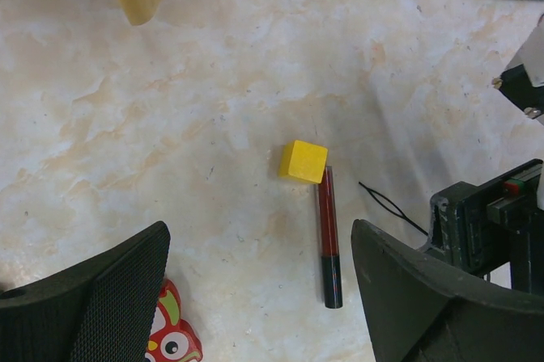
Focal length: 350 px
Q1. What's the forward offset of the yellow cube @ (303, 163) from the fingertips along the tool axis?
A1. ~82 mm.

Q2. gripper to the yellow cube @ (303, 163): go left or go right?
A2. Right.

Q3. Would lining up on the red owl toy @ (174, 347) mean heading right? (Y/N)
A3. N.

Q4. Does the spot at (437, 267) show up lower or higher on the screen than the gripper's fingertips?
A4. Lower.

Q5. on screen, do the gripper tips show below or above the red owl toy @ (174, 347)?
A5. Above.

